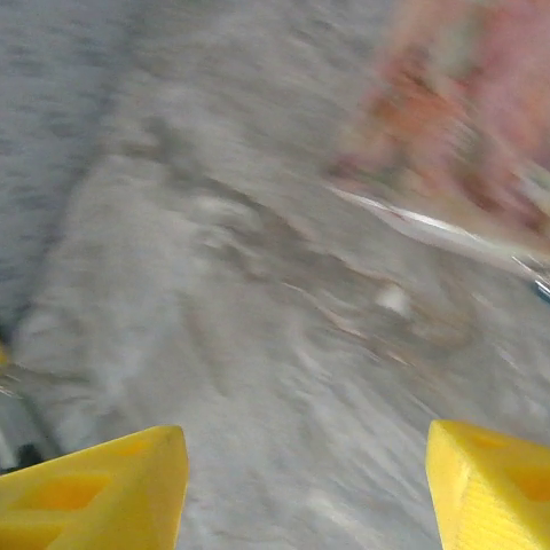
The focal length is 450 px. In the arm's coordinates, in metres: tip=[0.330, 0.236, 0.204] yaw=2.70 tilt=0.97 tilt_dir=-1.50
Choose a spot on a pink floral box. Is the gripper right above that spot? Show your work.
Pink floral box: pixel (504, 138)
Spot straight below the gripper: (515, 438)
Offset right in the image ≈ 0.036 m, after correcting for the viewing angle (in raw pixels, the point is left of the landing spot)
Offset up in the image ≈ 0.120 m
Image right, in the arm's axes = (cos(yaw), sin(yaw)) = (cos(2.70), sin(2.70)) = (-0.904, 0.427)
Image up, in the arm's axes = (-sin(yaw), cos(yaw)) = (-0.427, -0.904)
Move = offset right × image right + offset up × image up = 0.036 × (-0.904, 0.427) + 0.120 × (-0.427, -0.904) = (-0.084, -0.093) m
Goal = tip + move = (0.330, 0.236) + (-0.084, -0.093) = (0.246, 0.143) m
Distance to move = √((-0.084)² + (-0.093)²) = 0.125 m
Lined up (within 0.02 m)? 0.125 ≥ 0.02, so no
